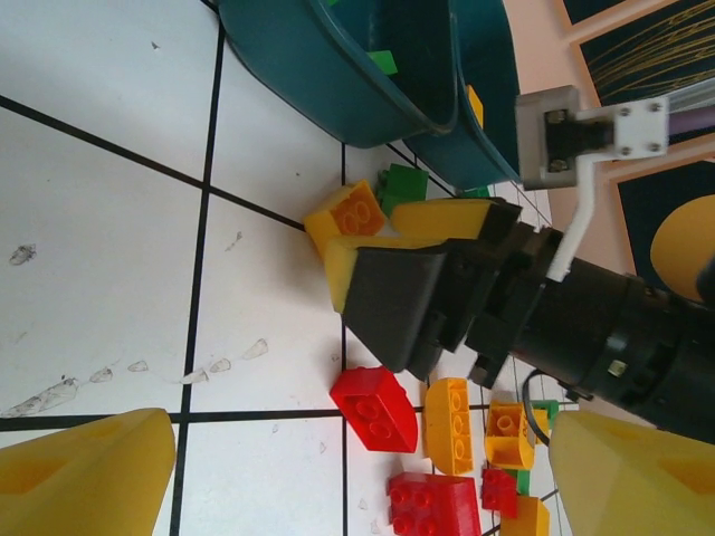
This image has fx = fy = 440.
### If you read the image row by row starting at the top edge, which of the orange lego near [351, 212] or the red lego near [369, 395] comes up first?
the orange lego

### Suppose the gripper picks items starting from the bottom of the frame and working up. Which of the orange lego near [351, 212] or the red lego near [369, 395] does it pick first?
the red lego

